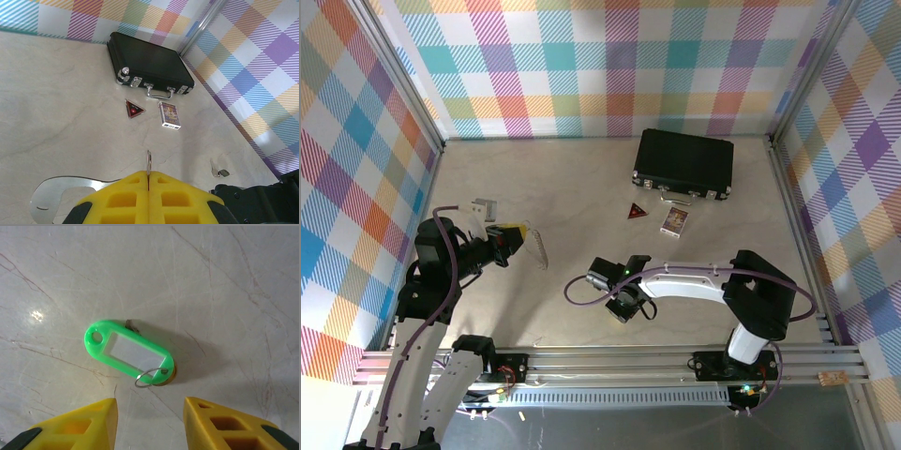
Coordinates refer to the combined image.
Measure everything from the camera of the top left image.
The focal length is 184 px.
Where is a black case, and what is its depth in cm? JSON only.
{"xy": [149, 60], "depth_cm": 61.1}
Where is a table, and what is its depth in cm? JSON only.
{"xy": [56, 121], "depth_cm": 39.2}
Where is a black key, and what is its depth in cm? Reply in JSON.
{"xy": [217, 171], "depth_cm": 54.2}
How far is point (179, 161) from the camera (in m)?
0.494
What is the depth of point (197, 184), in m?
0.475
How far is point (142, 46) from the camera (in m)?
0.650
